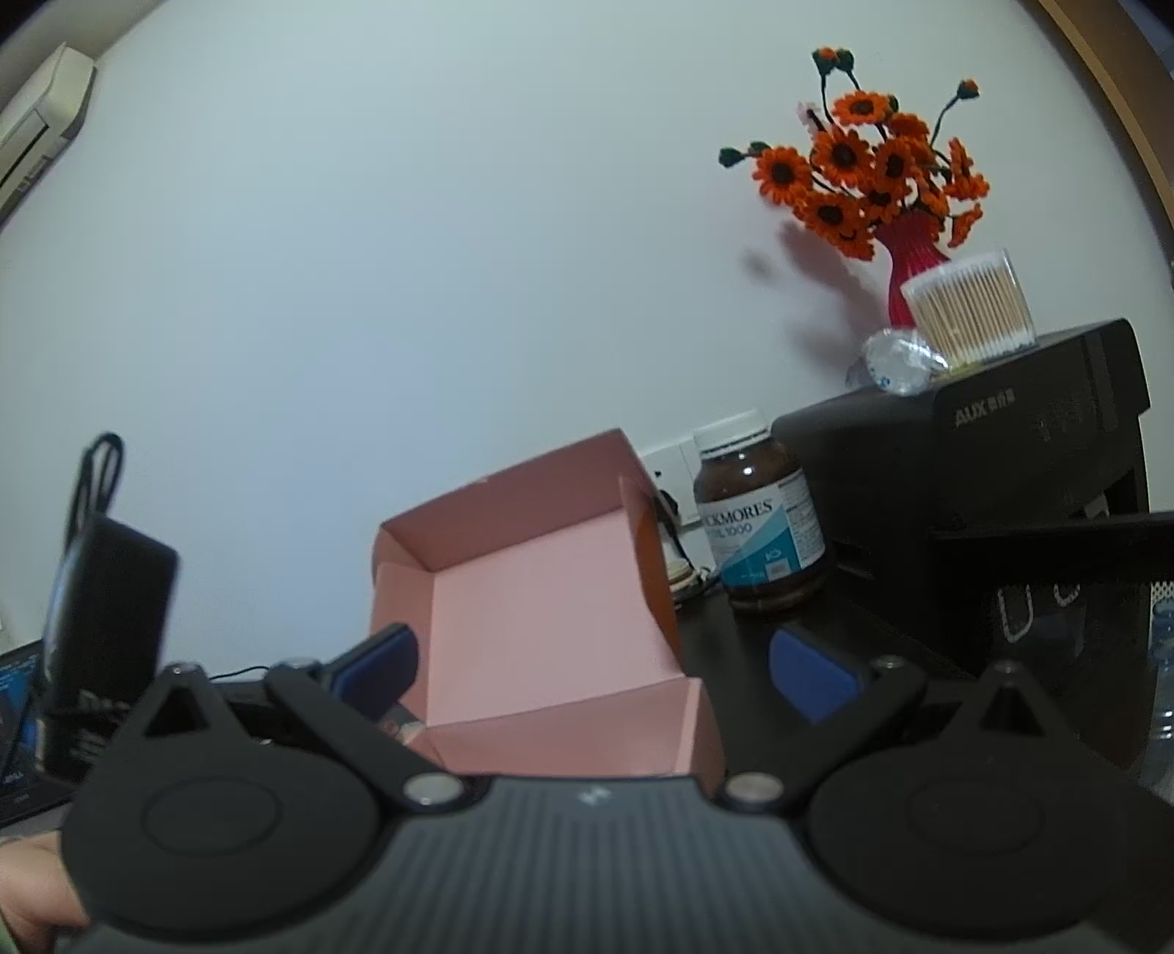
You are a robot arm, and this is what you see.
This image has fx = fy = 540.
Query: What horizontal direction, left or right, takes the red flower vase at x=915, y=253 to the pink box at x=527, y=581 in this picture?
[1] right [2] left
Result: [2]
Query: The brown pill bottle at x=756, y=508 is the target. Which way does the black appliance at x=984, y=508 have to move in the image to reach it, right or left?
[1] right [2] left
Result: [2]
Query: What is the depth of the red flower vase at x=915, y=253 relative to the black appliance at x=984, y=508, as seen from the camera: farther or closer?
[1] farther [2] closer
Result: [1]
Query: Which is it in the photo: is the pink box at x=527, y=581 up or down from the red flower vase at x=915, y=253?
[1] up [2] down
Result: [2]
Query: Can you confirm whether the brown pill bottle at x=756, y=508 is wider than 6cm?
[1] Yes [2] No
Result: [1]
